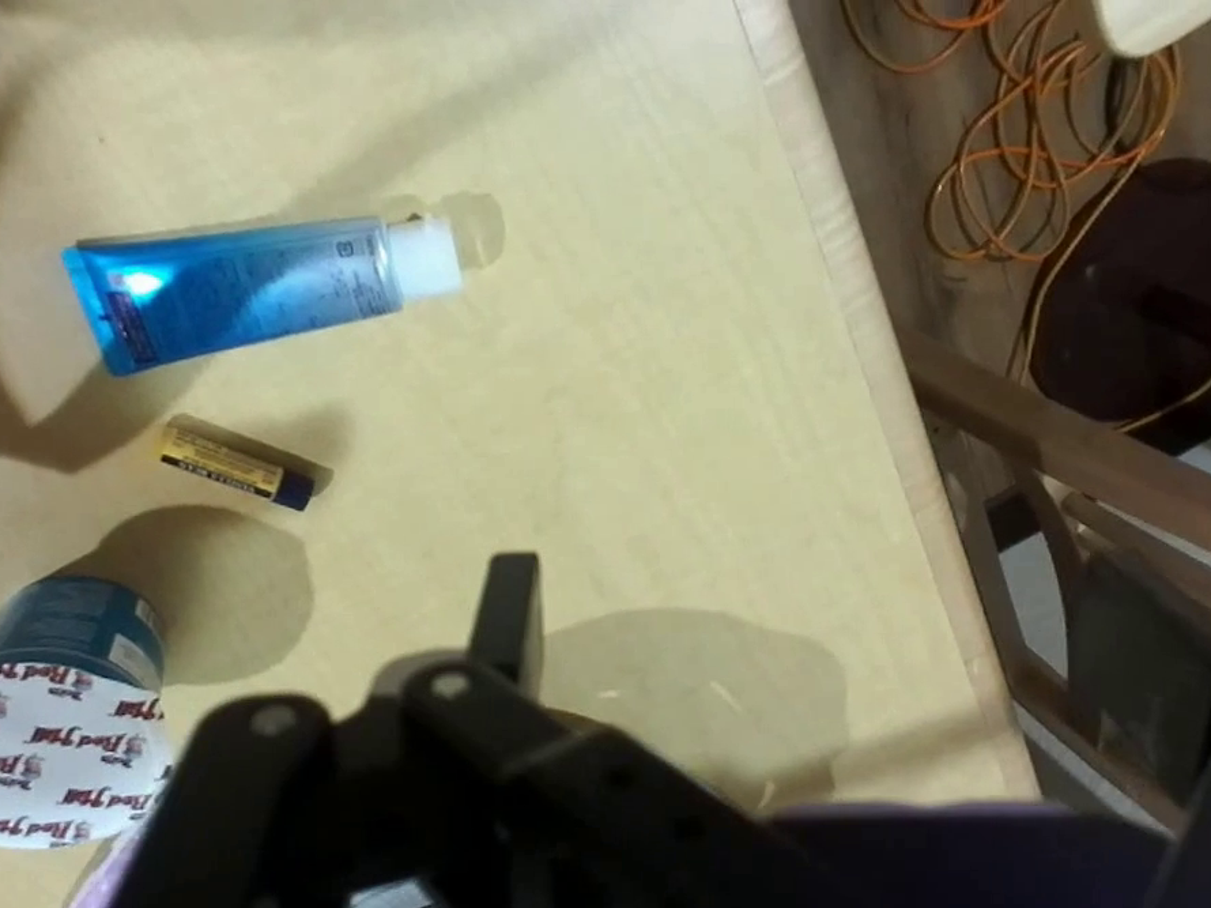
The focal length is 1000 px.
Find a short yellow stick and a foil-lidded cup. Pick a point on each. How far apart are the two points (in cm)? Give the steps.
Short yellow stick: at (221, 463), depth ≈ 42.7 cm
Foil-lidded cup: at (37, 756), depth ≈ 39.1 cm
Difference in the image plane ≈ 12.9 cm
Depth difference = 42.7 - 39.1 = 3.6 cm
Distance = √(difference in the image plane² + depth difference²) = √(12.9² + 3.6²) = 13.4 cm
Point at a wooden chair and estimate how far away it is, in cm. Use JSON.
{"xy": [1180, 477], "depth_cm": 66.8}
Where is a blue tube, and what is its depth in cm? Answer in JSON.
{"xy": [227, 293], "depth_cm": 39.1}
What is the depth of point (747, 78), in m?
0.420
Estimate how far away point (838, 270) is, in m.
0.470
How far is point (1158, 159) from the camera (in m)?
1.321
